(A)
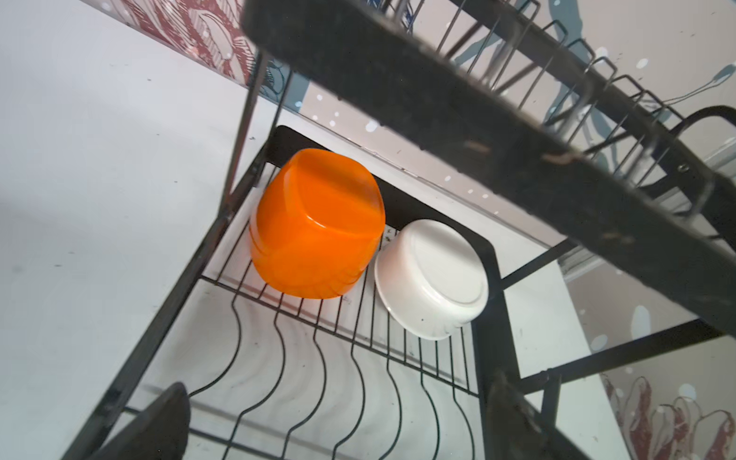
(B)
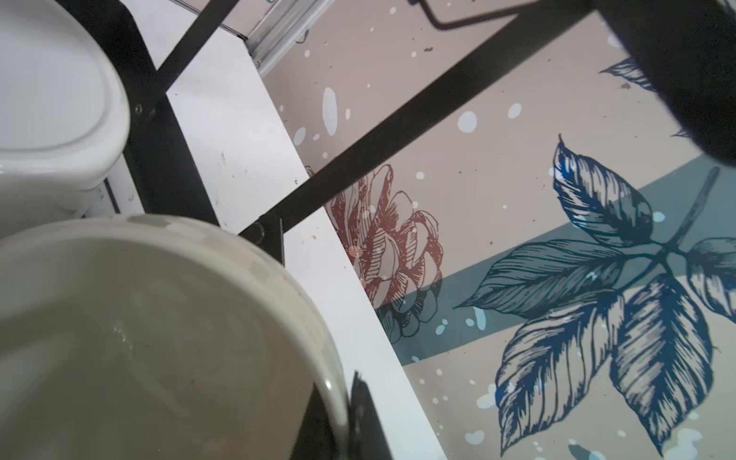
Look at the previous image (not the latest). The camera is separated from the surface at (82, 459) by 0.134 m.
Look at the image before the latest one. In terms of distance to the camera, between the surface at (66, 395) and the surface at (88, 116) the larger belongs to the surface at (88, 116).
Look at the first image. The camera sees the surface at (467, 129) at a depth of 0.071 m.
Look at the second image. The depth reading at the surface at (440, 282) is 0.442 m.
